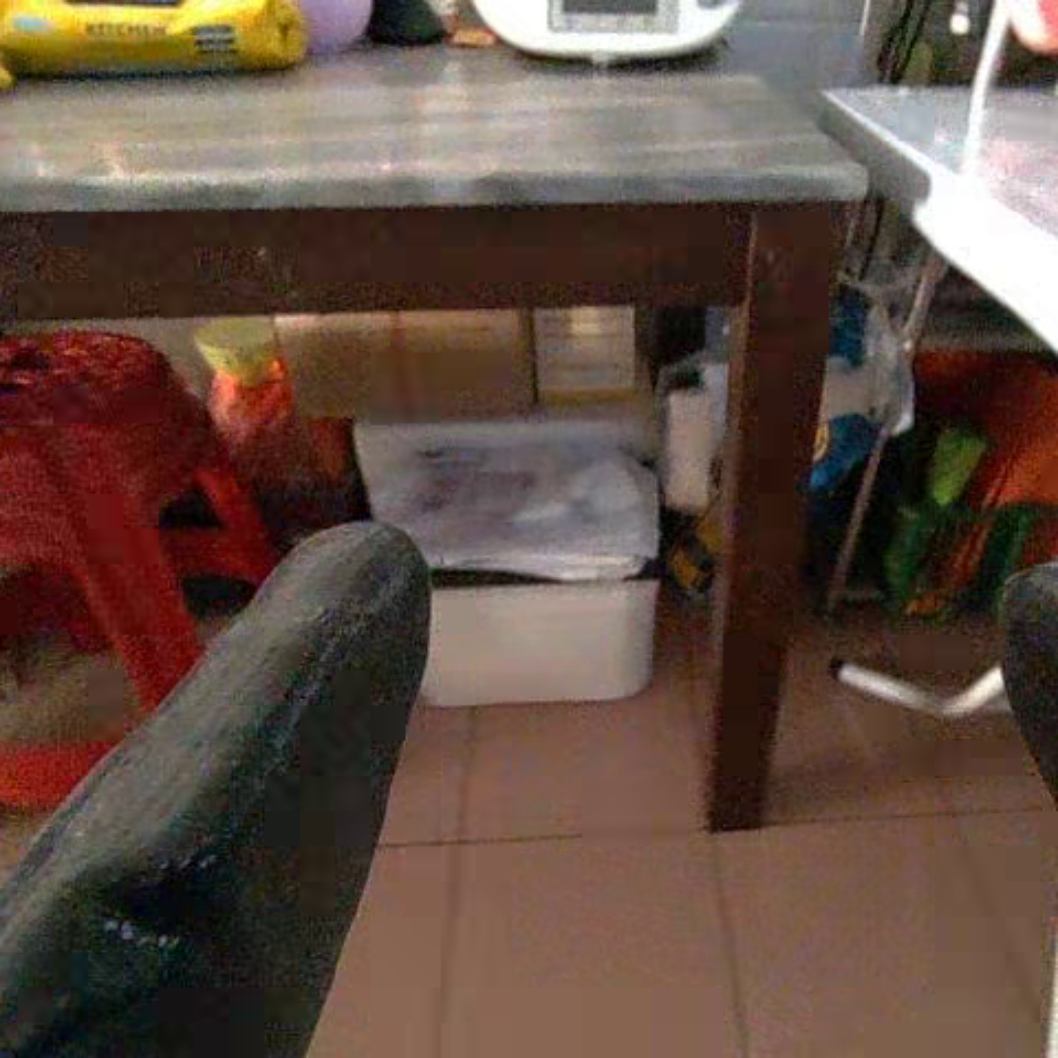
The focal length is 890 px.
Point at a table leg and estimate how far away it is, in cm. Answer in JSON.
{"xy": [796, 241], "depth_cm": 57.6}
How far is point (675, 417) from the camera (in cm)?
108.8
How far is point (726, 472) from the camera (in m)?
0.737
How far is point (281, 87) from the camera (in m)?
0.755
